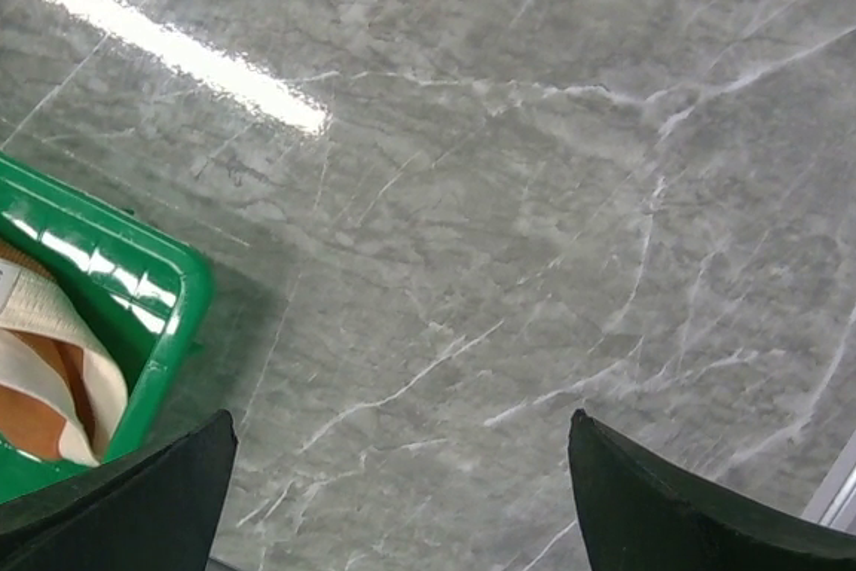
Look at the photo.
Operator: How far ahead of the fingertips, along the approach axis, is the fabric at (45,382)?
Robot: 3.0 in
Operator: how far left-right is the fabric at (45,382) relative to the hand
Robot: left by 6.5 in
